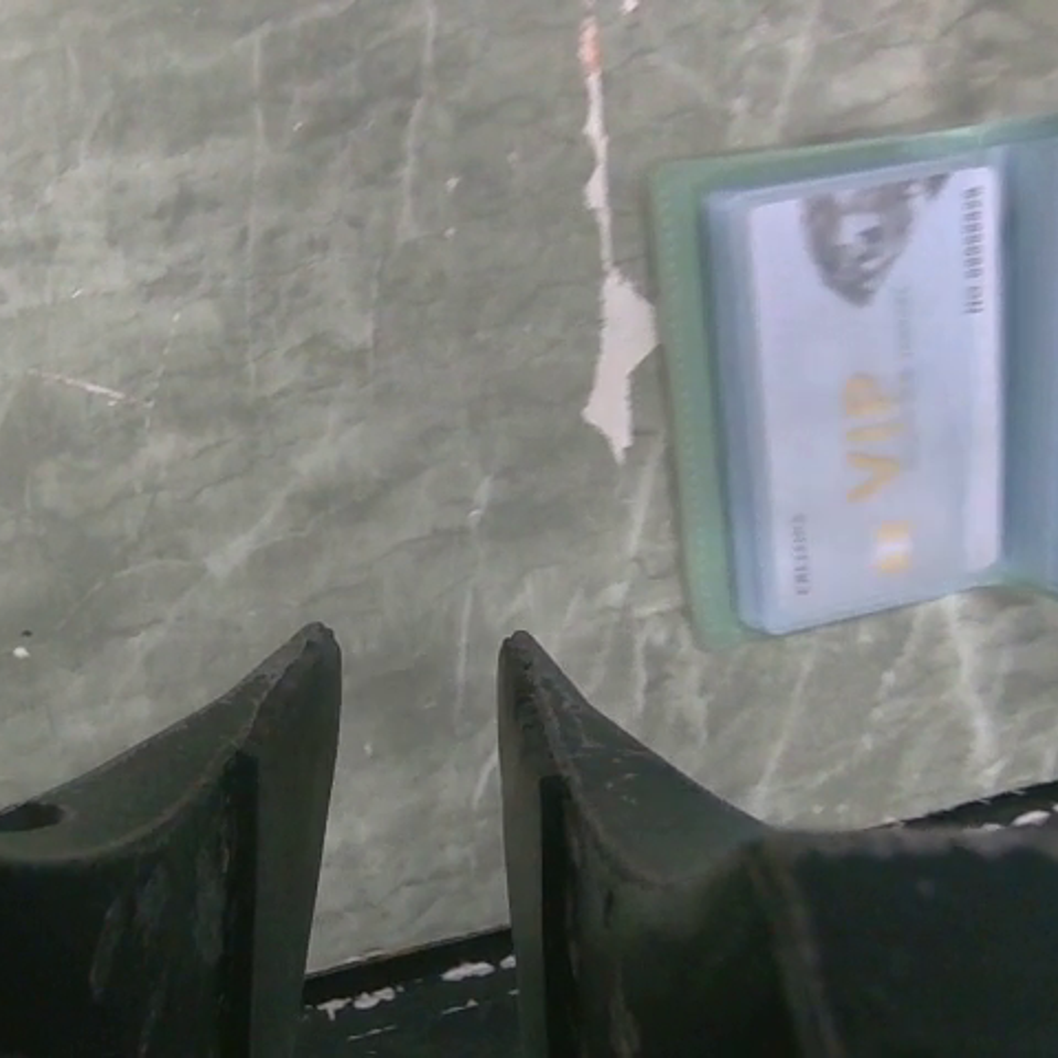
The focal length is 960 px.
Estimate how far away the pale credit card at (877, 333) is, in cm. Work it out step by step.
True size ≈ 8.9 cm
Opposite edges: (872, 185), (887, 605)
Apparent size = sqrt((887 - 872)^2 + (605 - 185)^2) = 420 px
Depth = focal length * true size / apparent size = 960 * 8.9 / 420 = 20.3 cm
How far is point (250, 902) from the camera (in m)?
0.084
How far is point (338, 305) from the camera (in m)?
0.184
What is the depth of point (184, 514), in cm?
18.2
